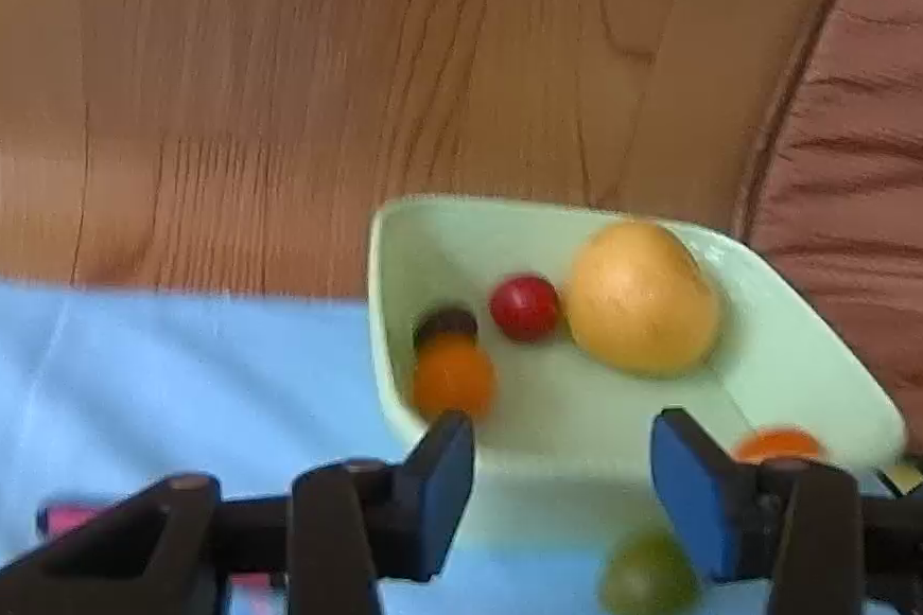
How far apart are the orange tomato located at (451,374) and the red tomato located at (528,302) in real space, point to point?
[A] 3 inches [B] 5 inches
[A]
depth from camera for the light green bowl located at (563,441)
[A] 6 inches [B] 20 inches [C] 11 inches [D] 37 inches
[C]
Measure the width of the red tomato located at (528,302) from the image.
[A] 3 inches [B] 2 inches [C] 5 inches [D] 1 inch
[D]
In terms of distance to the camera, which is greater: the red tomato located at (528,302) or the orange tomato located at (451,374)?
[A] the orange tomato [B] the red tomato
[B]
